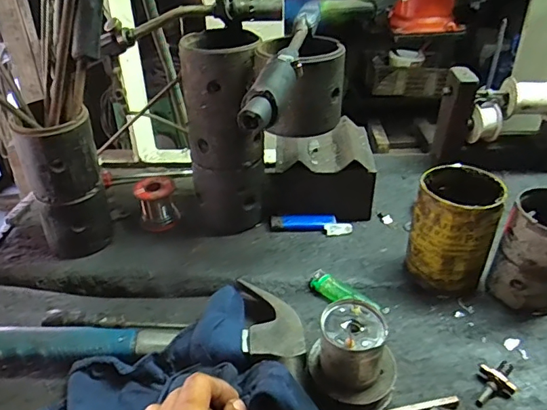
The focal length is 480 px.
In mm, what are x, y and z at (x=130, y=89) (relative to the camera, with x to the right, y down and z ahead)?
(-207, -167, 662)

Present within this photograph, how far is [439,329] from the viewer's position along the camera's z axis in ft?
1.57

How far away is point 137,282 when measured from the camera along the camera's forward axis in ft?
1.80

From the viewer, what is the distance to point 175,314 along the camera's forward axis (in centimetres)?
49.9

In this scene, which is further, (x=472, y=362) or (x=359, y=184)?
(x=359, y=184)

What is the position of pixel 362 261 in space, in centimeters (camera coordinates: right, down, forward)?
(9.9, 6.4, 55.6)

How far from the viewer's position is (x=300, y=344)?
43.7 centimetres

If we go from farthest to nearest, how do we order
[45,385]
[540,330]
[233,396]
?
1. [540,330]
2. [45,385]
3. [233,396]

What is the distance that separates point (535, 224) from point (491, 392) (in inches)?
5.86

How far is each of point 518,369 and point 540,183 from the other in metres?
0.36

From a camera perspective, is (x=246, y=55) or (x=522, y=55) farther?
(x=522, y=55)

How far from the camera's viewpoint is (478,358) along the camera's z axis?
0.45m

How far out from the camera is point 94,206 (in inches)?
21.72

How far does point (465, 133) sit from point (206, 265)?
0.41m

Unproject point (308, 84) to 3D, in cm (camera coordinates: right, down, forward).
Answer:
(3.1, -11.6, 45.7)

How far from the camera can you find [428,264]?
502mm

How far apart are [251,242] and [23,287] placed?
27.2 cm

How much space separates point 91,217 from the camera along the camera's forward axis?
551mm

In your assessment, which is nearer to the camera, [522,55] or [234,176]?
[234,176]

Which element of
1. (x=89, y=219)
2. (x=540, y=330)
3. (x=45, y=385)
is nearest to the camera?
(x=45, y=385)

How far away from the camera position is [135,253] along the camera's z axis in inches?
22.48

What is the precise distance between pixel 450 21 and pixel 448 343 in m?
0.65

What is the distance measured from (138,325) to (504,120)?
53.9 centimetres
